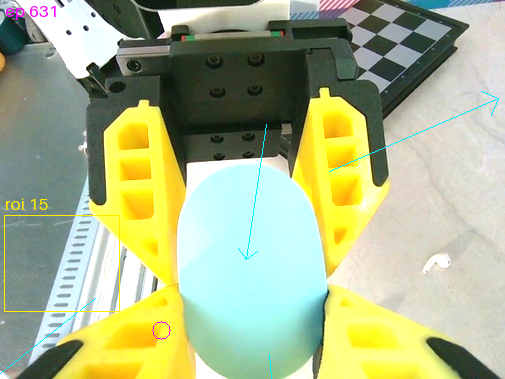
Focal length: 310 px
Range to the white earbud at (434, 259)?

Approx. 0.347 meters

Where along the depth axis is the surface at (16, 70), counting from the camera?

Approx. 0.629 meters

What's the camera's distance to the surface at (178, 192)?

Approx. 0.122 meters

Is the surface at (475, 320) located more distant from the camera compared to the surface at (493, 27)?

No

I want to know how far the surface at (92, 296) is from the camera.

Approx. 0.374 meters

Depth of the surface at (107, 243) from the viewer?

Approx. 0.408 meters

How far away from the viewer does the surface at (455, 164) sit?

Approx. 0.408 meters

